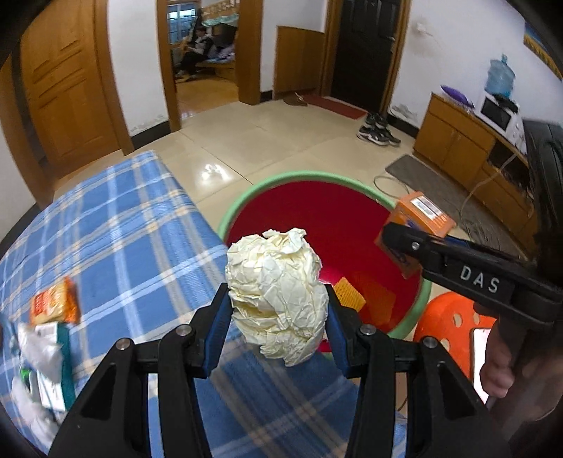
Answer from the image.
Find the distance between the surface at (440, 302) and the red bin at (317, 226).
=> 26.1 cm.
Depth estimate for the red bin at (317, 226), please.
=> 35.5 cm.
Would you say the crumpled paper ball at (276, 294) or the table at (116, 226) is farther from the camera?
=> The table.
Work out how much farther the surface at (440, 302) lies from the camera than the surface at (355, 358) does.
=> 21.6 cm.
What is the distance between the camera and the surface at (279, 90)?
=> 200.0 cm.
